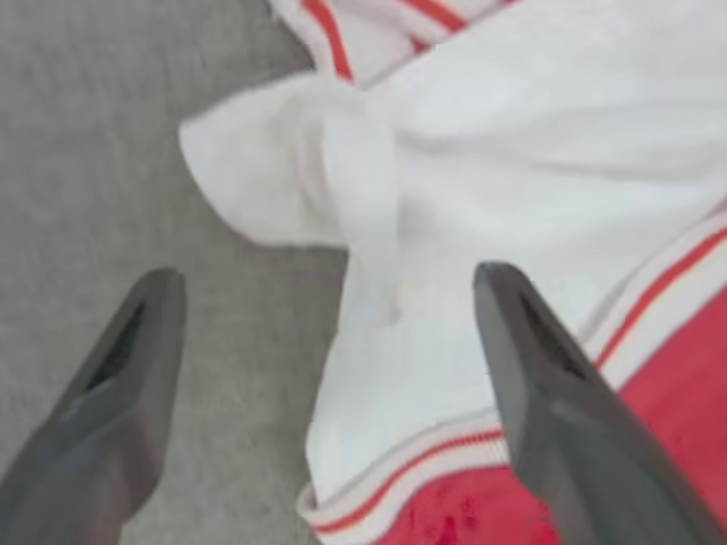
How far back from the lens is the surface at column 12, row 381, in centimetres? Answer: About 14.8 cm
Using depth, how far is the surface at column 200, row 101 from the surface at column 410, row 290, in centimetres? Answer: About 5.6 cm
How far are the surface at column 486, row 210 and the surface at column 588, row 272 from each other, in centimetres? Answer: About 2.7 cm
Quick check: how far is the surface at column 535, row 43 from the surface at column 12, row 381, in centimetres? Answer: About 12.3 cm
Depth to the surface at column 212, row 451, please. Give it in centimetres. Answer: About 15.3 cm
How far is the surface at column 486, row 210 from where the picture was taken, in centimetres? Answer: About 13.6 cm
